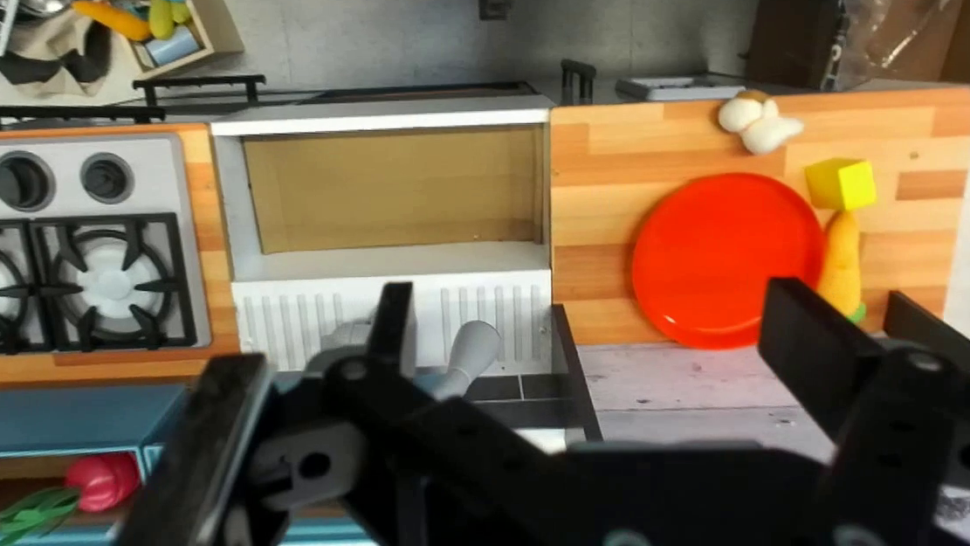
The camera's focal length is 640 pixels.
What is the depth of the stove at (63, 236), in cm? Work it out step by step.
True span ~ 21.5 cm
Opposite edges: (60, 139), (67, 350)
Span in pixels = sqrt((67 - 60)**2 + (350 - 139)**2) = 211 px
Depth = focal length * true span / span in pixels = 640 * 21.5 / 211 = 65.2 cm
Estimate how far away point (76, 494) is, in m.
0.567
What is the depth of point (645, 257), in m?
0.620
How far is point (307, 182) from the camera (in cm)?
71.5
